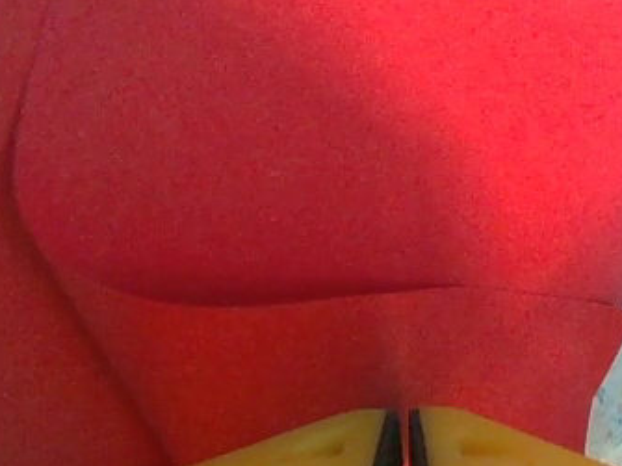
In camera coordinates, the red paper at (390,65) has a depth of three inches.
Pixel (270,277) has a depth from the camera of three inches.
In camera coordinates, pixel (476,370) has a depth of four inches.
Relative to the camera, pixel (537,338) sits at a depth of four inches.
